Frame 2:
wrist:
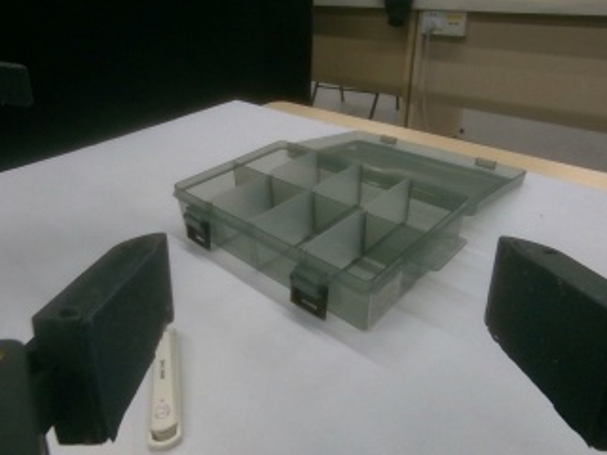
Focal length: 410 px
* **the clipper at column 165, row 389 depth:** 20.9cm.
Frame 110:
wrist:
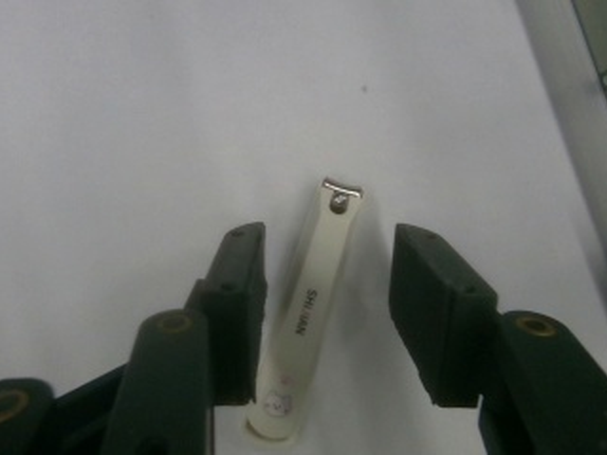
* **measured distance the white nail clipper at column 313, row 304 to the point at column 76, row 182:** 7.6cm.
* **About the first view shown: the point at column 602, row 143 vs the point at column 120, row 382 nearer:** The point at column 120, row 382.
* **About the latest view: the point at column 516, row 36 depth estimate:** 12.3cm.
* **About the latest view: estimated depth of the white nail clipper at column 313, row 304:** 10.2cm.
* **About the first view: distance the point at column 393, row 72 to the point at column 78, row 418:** 191.7cm.
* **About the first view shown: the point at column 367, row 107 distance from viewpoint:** 275.5cm.
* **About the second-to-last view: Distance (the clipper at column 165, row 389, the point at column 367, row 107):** 274.0cm.
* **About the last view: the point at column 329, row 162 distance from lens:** 11.8cm.
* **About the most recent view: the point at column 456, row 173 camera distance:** 11.9cm.
